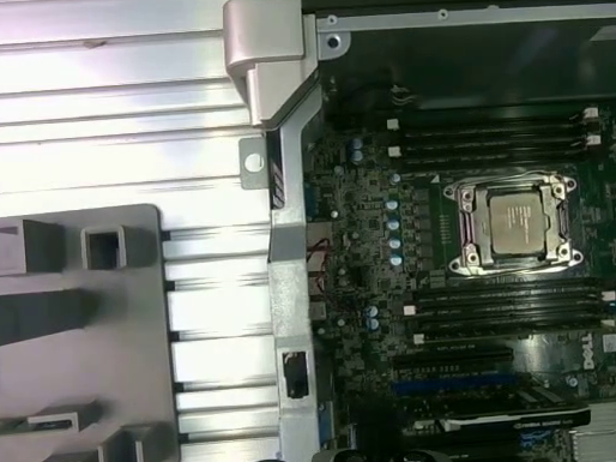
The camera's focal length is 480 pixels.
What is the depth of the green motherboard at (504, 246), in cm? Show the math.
Real size ~ 25.3 cm
Opposite edges: (498, 120), (514, 455)
Size in pixels = sqrt((514 - 498)**2 + (455 - 120)**2) = 335 px
Distance from the camera = focal length * real size / size in pixels = 480 * 25.3 / 335 = 36.3 cm
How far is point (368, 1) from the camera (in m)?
0.210
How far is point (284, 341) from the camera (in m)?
0.204
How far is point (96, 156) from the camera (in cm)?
37.4
